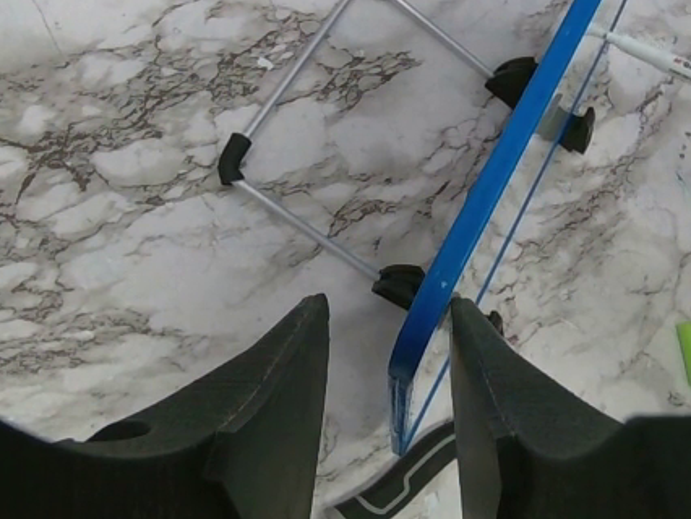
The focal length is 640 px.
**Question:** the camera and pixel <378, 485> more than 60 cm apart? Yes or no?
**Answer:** No.

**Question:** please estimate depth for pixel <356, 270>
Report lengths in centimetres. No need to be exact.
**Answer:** 33 cm.

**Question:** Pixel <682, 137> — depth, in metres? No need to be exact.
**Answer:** 0.42 m.

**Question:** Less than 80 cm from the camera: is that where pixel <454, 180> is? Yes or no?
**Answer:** Yes.

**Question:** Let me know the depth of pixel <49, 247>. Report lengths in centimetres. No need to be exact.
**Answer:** 30 cm.

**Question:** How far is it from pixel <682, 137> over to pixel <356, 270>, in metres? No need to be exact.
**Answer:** 0.26 m.

